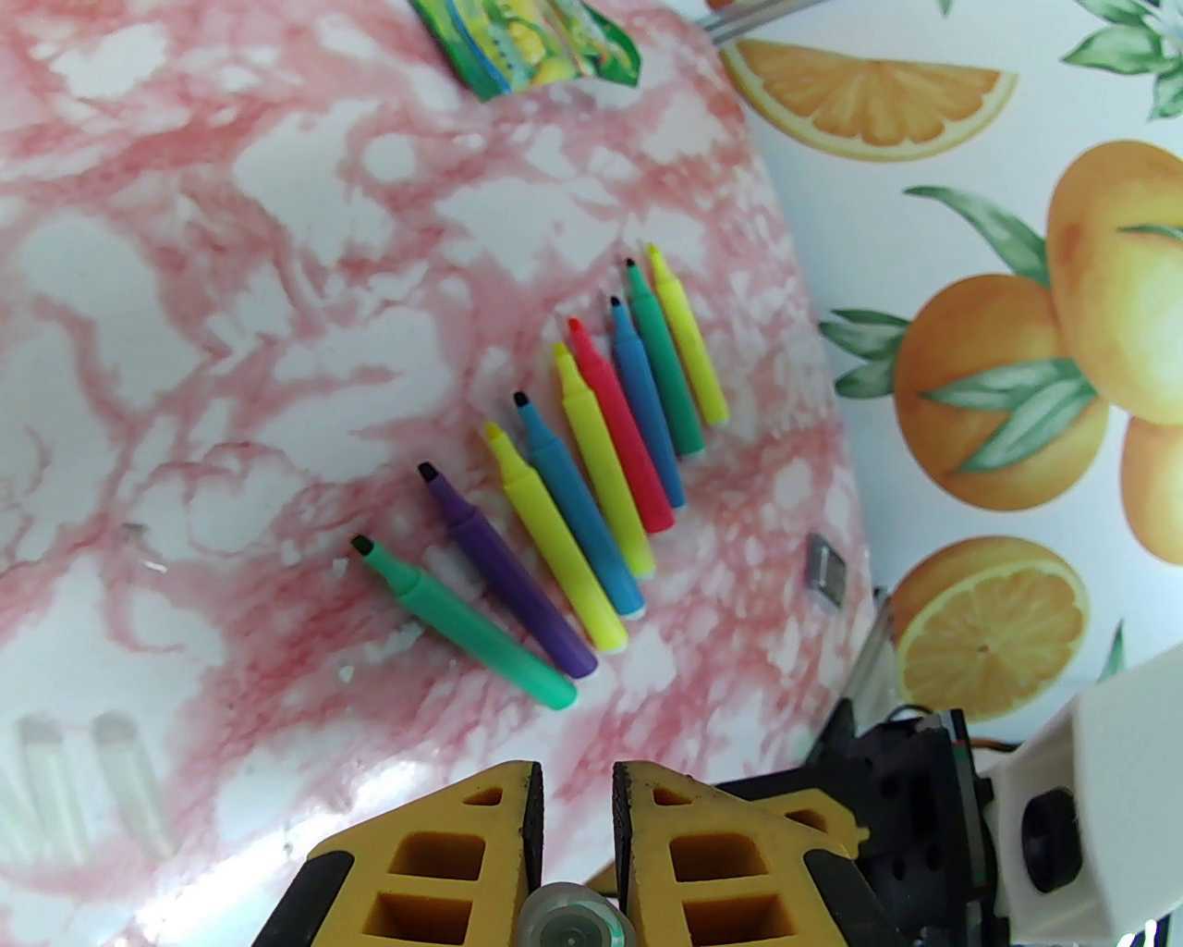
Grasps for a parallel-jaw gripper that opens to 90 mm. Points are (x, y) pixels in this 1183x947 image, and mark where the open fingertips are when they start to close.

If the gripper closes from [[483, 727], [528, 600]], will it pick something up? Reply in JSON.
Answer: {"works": false, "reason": "blocked"}

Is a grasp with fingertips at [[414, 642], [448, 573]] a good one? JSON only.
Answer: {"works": true}

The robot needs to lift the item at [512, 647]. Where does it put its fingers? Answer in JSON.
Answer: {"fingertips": [[427, 648], [465, 587]]}

